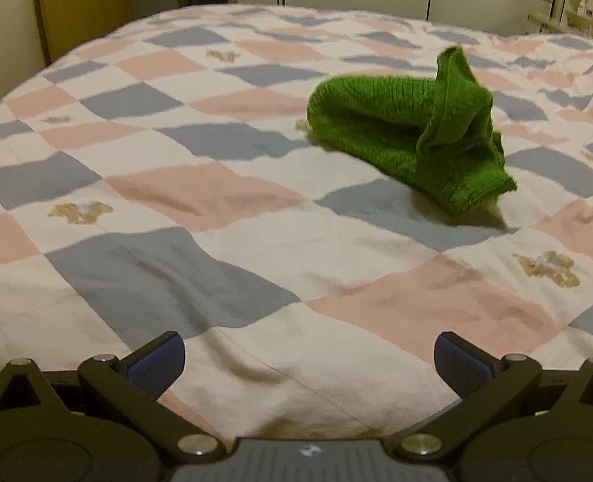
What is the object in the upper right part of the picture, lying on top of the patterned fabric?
A crumpled green knitted cloth item
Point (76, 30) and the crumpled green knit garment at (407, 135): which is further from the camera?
point (76, 30)
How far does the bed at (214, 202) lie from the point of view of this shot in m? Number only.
0.386
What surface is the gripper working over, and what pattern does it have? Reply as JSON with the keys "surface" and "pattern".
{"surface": "bed cover", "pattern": "diamond checks"}
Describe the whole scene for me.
A green knitted item lies crumpled on a bedspread patterned with pink, blue-grey and white diamonds and small bear-like prints. The dark jaws of a gripper reach in from the bottom of the picture. Parts of a room can be seen along the top edge.
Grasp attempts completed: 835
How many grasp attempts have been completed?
835 grasp attempts have been completed.
